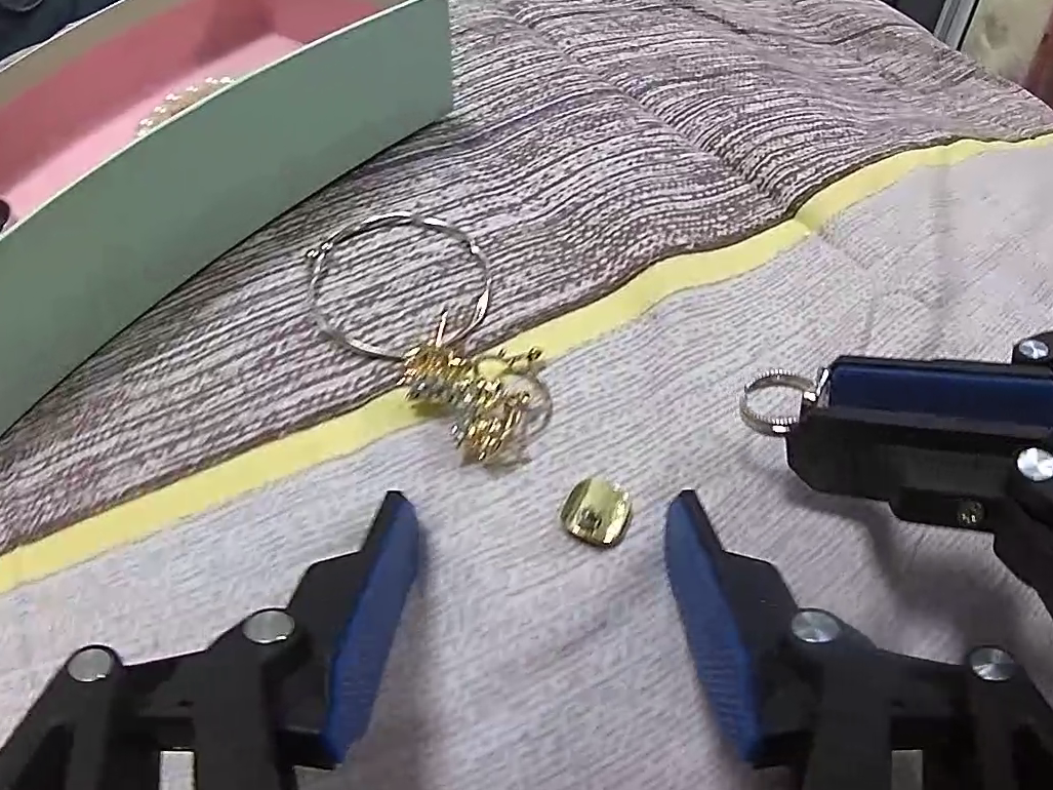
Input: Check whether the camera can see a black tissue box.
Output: no
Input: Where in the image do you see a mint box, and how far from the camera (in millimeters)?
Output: 181,214, 151 mm
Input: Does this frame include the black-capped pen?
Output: no
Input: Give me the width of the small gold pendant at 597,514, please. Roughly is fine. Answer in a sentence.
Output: The breadth of the small gold pendant at 597,514 is about 14 mm.
